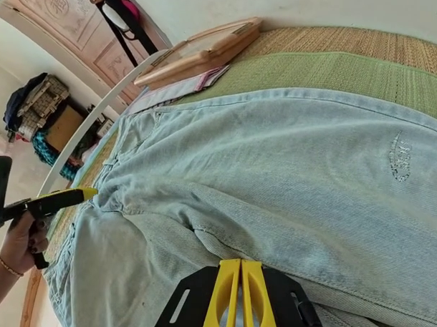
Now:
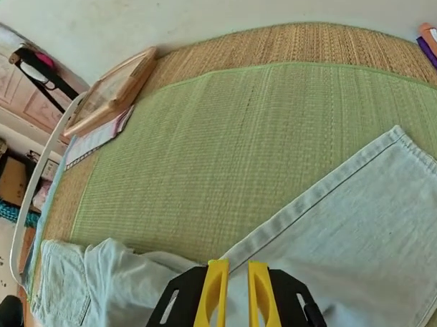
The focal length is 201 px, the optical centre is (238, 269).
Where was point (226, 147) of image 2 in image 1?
[374, 132]
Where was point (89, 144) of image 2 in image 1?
[163, 96]
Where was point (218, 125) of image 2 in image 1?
[357, 105]
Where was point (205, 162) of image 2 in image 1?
[344, 141]
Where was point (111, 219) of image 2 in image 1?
hidden
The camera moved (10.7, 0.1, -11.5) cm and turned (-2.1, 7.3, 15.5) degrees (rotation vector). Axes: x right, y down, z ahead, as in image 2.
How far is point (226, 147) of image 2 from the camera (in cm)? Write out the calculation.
Same point in image 1: (374, 132)
Lens distortion: too large to triangulate
Estimated depth ≈ 29.6 cm
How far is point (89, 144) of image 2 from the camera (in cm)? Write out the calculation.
Same point in image 1: (163, 96)
Lens distortion: too large to triangulate
Estimated depth ≈ 44.2 cm
